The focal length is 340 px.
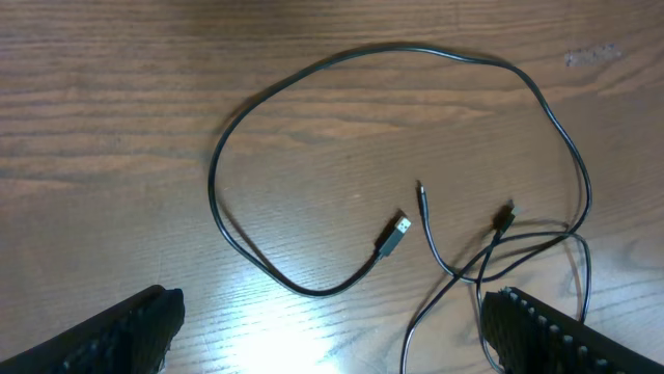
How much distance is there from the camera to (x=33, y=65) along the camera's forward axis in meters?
0.24

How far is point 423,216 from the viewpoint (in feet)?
1.07

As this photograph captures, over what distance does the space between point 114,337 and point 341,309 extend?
0.26 metres

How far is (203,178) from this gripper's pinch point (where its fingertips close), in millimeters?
209

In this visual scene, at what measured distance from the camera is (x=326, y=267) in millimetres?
306

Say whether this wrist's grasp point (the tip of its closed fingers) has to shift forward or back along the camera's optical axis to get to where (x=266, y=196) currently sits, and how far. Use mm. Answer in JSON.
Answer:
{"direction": "forward", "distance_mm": 191}

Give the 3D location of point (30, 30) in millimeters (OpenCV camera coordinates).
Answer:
(-213, -109, 234)

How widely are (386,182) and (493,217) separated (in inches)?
5.04

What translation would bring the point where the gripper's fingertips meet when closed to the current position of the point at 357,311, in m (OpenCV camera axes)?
(0.023, 0.083, 0.223)

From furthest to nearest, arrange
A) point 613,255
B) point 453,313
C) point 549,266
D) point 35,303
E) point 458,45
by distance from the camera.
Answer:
point 613,255
point 549,266
point 453,313
point 458,45
point 35,303

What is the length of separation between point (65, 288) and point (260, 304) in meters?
0.15

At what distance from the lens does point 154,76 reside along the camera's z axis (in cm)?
25.6

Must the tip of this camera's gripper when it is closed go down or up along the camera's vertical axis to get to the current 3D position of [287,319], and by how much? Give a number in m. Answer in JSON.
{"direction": "down", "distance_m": 0.084}

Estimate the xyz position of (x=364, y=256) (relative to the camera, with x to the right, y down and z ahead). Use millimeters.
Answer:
(28, 64, 315)

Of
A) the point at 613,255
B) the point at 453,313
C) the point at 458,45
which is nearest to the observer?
the point at 458,45

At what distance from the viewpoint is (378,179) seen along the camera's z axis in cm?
31.3

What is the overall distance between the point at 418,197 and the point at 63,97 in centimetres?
30.0

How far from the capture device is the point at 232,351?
0.29m

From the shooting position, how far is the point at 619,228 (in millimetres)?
402

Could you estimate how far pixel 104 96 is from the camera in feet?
0.81

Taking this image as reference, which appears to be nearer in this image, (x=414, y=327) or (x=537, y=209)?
(x=414, y=327)

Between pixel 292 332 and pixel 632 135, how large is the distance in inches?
17.58

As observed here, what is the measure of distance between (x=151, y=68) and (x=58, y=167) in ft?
0.33

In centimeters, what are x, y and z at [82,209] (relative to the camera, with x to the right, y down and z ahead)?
(-18.9, 1.7, 25.1)

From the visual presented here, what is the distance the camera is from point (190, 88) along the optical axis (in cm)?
26.4

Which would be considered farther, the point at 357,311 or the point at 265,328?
the point at 357,311

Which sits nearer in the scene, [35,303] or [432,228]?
[35,303]
